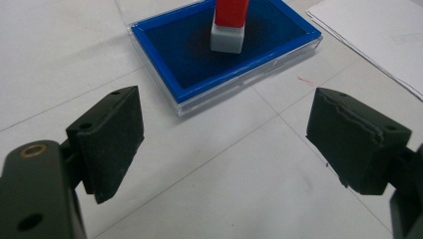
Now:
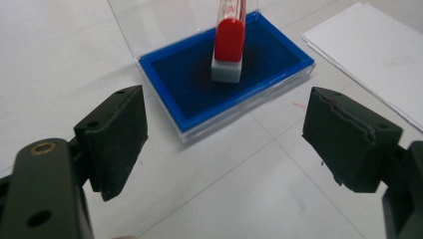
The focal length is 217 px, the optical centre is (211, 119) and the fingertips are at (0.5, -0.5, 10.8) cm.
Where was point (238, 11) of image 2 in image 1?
out of view
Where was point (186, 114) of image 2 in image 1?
[182, 84]
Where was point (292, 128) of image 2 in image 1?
[298, 103]
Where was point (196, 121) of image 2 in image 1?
[193, 92]
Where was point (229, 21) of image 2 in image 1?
out of view
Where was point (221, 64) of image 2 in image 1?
[222, 31]
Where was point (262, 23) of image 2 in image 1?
out of view
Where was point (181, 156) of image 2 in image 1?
[176, 130]
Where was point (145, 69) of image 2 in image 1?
[138, 37]
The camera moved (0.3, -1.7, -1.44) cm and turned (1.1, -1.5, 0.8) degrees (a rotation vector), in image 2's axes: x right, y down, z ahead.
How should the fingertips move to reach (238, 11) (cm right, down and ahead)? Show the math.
In image 1: out of view, so can't triangulate
Estimated depth ≈ 14.4 cm
Right of the camera = (x - centre x) × depth / focal length = (238 - 211) × 14.4 / 217 = 1.8 cm
Down from the camera = (y - centre y) × depth / focal length = (11 - 119) × 14.4 / 217 = -7.2 cm
Offset = (right, down, depth) - fingertips = (1.8, -7.2, 14.4) - (0.5, -0.5, 10.8) = (1.3, -6.7, 3.6) cm
Between the fingers? no
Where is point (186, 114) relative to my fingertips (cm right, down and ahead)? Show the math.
In image 1: (182, 84)
Lens distortion: small
Without the rotation = (182, 84) rotated by (-1.1, 1.5, -0.8) degrees = (187, 89)
Shift in y = 89 - 114 = -25 px
Pixels from centre = 89 - 119 = -30 px
Depth = (focal length × move down - pixels from centre × move ahead) / shift = (217 × (-1.7) - (-30) × (-1.44)) / (-25) = (-368.9 - 43.2) / (-25) = -412.1 / (-25) = 16.5 cm
Right of the camera = (x - centre x) × depth / focal length = (186 - 211) × 16.5 / 217 = -1.9 cm
Down from the camera = (y - centre y) × depth / focal length = (114 - 119) × 16.5 / 217 = -0.4 cm
Offset = (right, down, depth) - fingertips = (-1.9, -0.4, 16.5) - (0.5, -0.5, 10.8) = (-2.4, 0.1, 5.7) cm
Between the fingers? no
